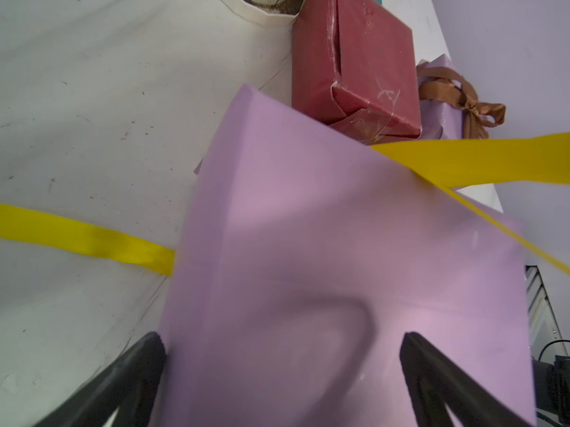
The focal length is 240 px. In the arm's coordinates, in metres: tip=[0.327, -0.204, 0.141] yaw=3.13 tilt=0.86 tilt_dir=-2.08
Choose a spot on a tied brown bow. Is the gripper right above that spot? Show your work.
Tied brown bow: at (467, 104)
Spot straight below the gripper: (286, 345)
Offset right in the image ≈ 0.300 m
Offset up in the image ≈ 0.237 m
Image right, in the arm's axes = (cos(yaw), sin(yaw)) = (cos(3.13), sin(3.13)) = (-1.000, 0.012)
Image up, in the arm's axes = (-sin(yaw), cos(yaw)) = (-0.012, -1.000)
Move = offset right * image right + offset up * image up = 0.300 * (-1.000, 0.012) + 0.237 * (-0.012, -1.000) = (-0.303, -0.233) m
Goal = tip + move = (0.327, -0.204) + (-0.303, -0.233) = (0.024, -0.437) m
Length of the move = sqrt((-0.303)^2 + (-0.233)^2) = 0.382 m
Lined up (within 0.02 m)? 0.382 >= 0.02, so no
